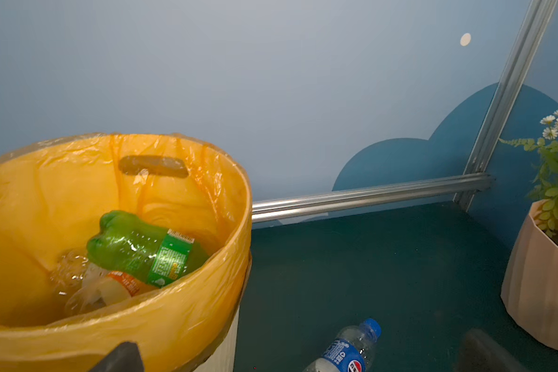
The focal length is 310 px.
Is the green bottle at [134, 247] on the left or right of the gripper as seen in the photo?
left
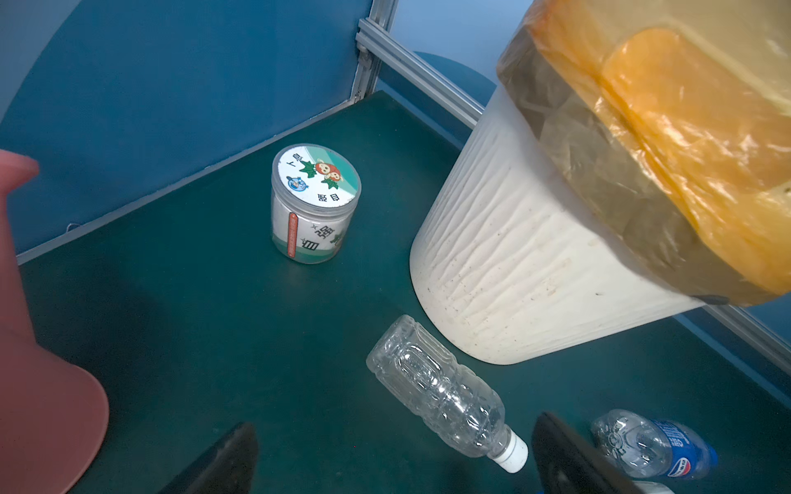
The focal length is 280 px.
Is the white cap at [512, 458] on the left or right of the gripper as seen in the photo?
right
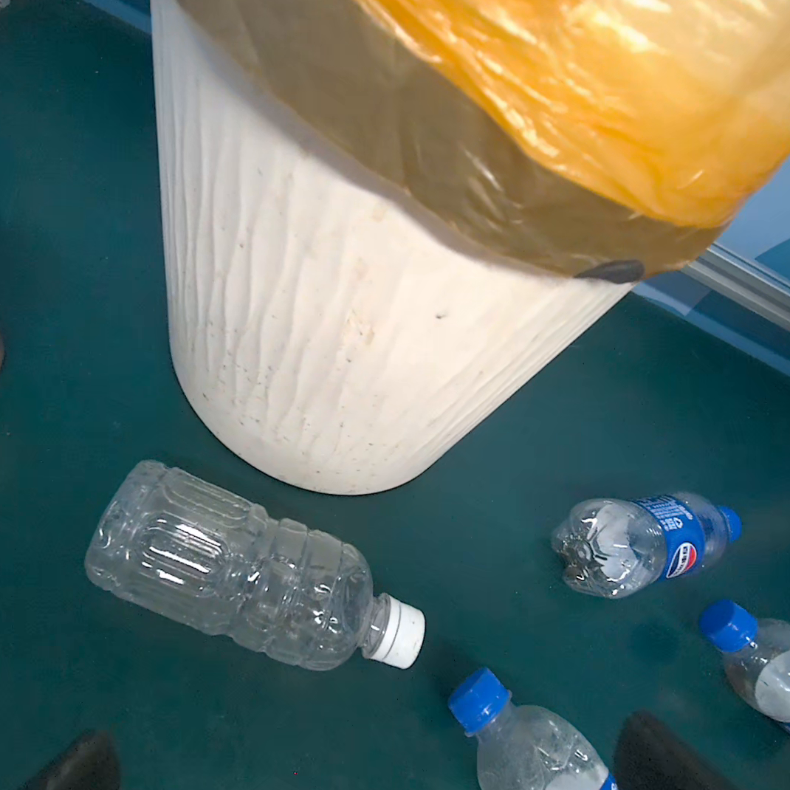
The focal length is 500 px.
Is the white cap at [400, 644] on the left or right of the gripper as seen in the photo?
right
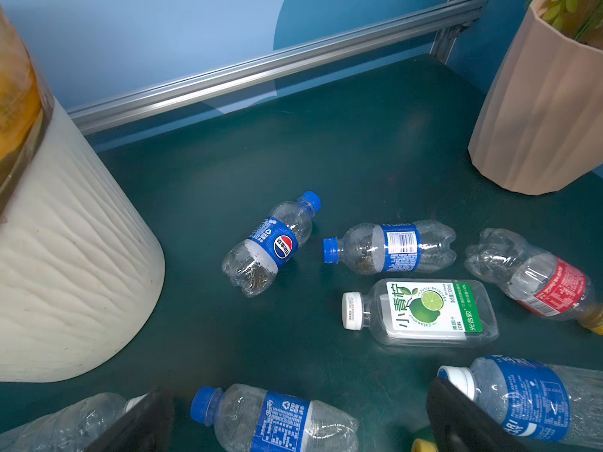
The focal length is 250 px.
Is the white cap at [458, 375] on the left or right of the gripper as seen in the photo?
right
